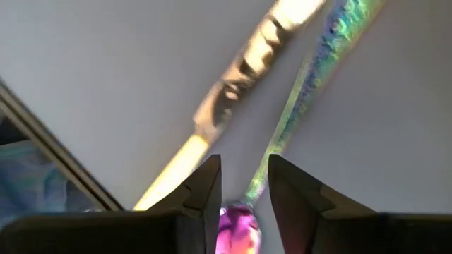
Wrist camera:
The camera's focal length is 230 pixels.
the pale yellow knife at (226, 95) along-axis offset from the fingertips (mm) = 39
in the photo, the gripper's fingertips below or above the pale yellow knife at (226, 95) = below
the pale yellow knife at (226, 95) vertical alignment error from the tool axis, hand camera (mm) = 24 up
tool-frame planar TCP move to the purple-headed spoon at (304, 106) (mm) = 33 right / 22 up
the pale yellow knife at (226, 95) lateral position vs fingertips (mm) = 10 left
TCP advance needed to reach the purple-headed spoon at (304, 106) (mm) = 27
